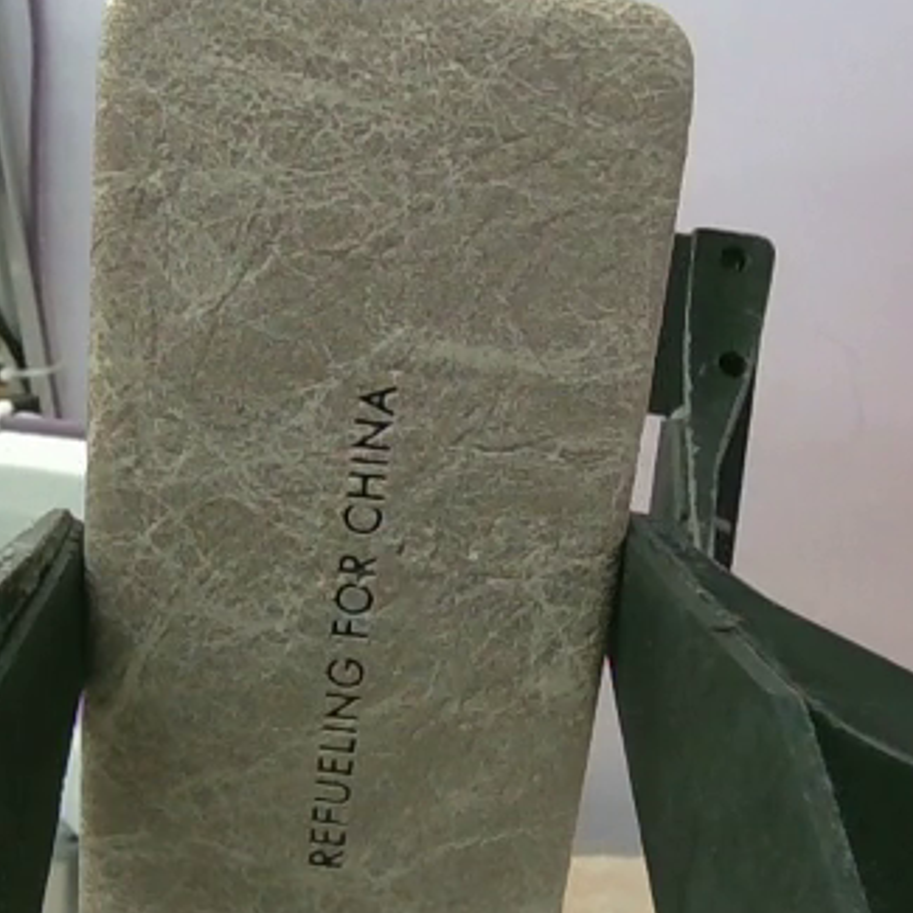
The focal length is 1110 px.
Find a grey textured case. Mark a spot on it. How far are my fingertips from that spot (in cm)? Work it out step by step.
Where the fingertips would meet: at (365, 532), depth ~ 14.9 cm
Grey textured case: at (389, 189), depth ~ 11.8 cm
Forward = object depth - fingertip depth = 11.8 - 14.9 = -3.1 cm
Right of the fingertips ~ 0.3 cm
Down from the fingertips ~ -4.1 cm
Total distance = sqrt(forward**2 + right**2 + down**2) = sqrt((-3.1)**2 + 0.3**2 + (-4.1)**2) = 5.1 cm
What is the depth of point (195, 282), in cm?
12.2
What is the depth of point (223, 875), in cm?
14.0
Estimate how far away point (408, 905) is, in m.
0.141
